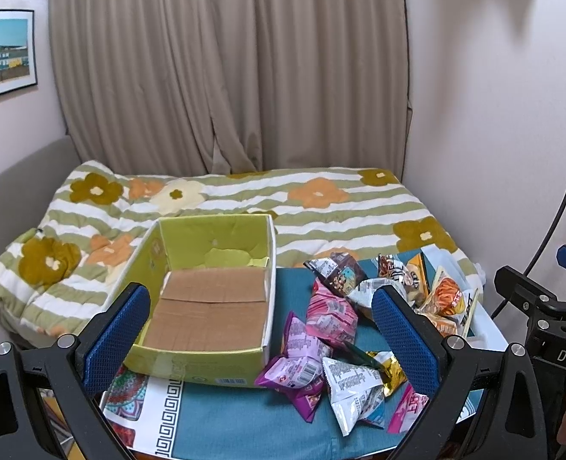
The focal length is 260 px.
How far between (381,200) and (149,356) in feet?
3.852

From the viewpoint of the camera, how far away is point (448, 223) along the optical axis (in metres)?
1.150

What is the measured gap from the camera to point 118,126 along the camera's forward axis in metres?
1.295

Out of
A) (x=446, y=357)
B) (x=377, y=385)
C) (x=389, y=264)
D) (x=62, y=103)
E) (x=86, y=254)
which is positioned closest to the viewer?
(x=446, y=357)

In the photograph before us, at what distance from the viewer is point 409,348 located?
0.085 metres

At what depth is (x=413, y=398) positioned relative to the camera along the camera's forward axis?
297mm

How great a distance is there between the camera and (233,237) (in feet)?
1.905

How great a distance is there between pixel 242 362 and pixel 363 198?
3.559 feet

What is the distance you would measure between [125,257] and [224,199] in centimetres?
55.9

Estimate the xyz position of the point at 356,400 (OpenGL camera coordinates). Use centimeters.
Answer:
(9.4, -21.0, -26.6)

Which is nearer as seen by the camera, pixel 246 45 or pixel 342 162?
pixel 246 45

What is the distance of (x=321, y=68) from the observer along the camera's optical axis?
4.287 feet

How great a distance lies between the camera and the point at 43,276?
0.650m

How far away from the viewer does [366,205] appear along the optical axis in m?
1.181

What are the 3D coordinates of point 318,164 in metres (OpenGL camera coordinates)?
(0.229, 0.414, -1.622)

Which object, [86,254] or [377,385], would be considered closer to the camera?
[377,385]

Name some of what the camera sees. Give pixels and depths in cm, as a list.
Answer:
- green box [211,291]: 53.1 cm
- teal table [244,424]: 30.7 cm

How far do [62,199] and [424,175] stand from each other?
6.349ft
